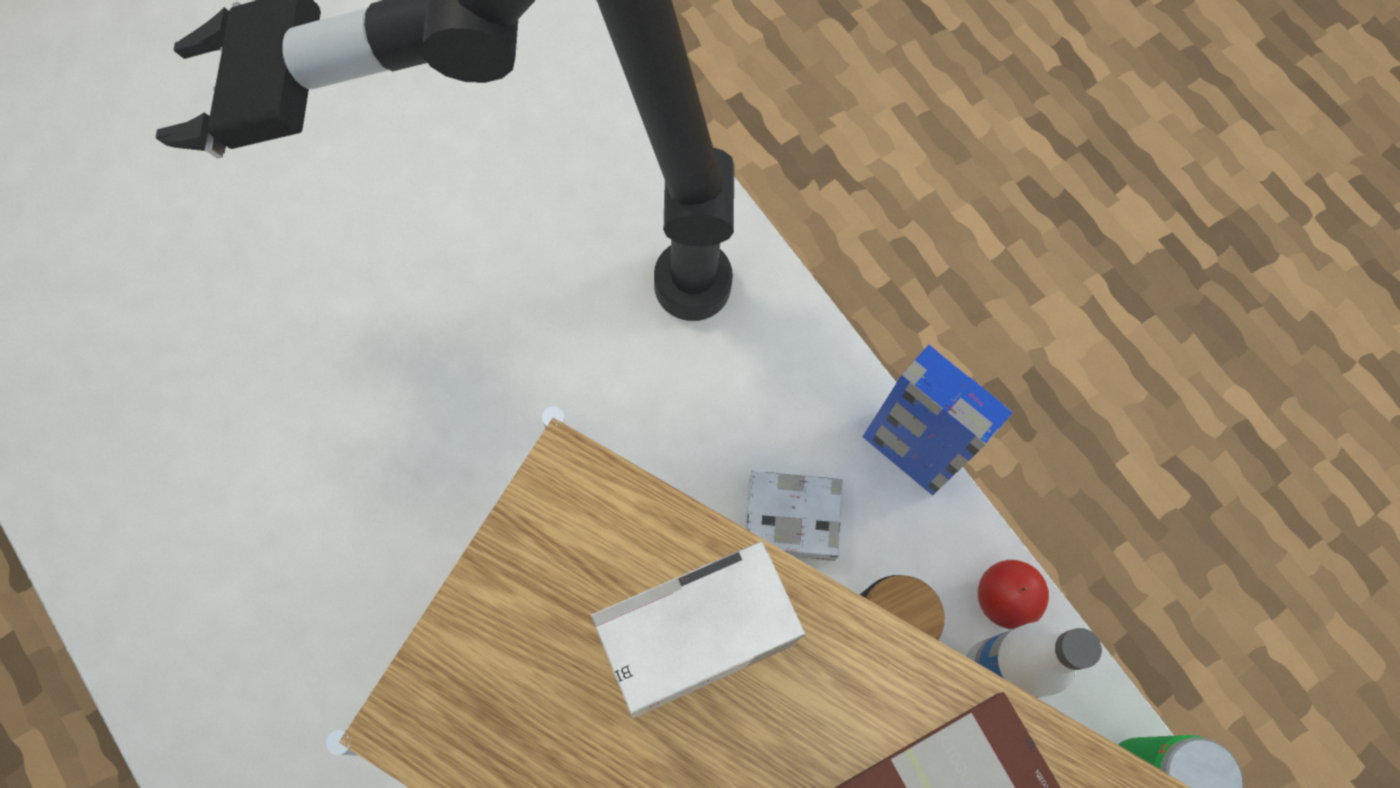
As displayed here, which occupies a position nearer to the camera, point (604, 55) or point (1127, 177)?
point (604, 55)

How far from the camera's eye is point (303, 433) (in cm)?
111.2

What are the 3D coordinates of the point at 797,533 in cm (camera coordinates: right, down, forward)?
(9.3, 13.3, 107.1)

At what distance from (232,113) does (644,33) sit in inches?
11.89

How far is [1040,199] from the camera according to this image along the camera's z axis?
1943 mm

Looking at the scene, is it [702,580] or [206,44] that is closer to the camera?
[702,580]

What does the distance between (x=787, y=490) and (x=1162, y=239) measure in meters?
1.16

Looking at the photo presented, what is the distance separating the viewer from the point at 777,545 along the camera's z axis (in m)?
1.07

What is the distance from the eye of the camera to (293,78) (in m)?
0.80

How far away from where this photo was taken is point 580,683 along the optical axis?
0.71 meters

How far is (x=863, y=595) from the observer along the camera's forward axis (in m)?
0.99

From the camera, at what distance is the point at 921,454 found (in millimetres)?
1053

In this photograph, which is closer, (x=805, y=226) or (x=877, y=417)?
(x=877, y=417)

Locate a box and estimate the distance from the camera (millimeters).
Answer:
[697,628], 644 millimeters

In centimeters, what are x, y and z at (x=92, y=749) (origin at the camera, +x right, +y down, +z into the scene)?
(-87.2, 51.0, 161.0)

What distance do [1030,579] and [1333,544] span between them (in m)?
1.01

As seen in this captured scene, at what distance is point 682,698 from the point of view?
70.5 cm

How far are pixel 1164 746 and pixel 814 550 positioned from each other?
0.34 meters
